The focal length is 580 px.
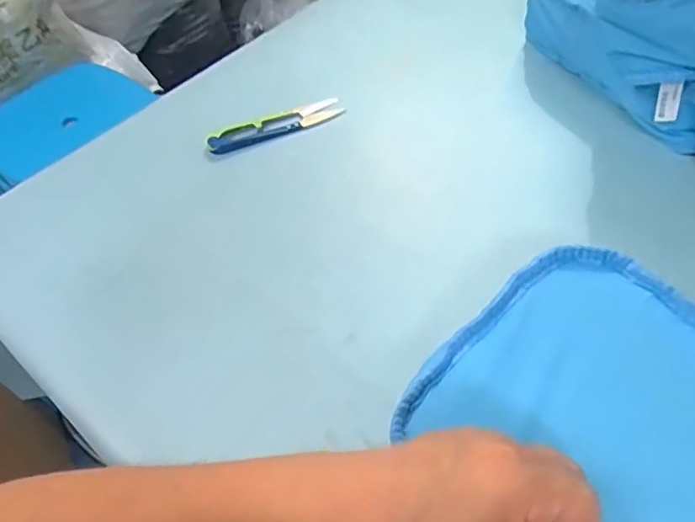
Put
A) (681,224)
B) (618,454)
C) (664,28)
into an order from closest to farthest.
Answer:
(618,454), (664,28), (681,224)

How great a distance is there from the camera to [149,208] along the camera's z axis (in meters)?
0.470

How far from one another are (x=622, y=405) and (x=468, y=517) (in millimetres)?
118

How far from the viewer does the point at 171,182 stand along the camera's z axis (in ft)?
1.554

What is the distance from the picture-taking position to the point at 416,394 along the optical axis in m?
0.295

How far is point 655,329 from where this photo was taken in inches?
11.52

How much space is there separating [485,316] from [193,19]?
139.3cm

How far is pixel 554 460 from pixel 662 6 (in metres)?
0.313

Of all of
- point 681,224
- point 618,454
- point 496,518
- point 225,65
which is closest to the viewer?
point 496,518

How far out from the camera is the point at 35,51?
3.441 ft

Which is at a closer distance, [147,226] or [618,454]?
[618,454]

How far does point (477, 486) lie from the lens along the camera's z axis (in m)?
0.206

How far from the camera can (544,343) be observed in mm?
299

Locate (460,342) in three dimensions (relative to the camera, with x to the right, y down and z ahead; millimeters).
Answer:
(60, 43, 307)

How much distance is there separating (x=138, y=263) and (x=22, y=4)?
83.4cm

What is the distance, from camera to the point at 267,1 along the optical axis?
1.548 meters

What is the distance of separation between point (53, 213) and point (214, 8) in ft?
4.048

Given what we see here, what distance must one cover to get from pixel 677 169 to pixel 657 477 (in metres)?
0.291

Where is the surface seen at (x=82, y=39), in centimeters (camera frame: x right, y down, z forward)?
(-52.5, -43.8, 115.4)

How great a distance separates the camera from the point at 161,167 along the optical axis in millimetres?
471

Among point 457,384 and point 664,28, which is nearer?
point 457,384

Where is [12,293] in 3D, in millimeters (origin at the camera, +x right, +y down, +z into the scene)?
(-250, 24, 433)

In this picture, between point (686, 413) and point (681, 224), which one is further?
point (681, 224)
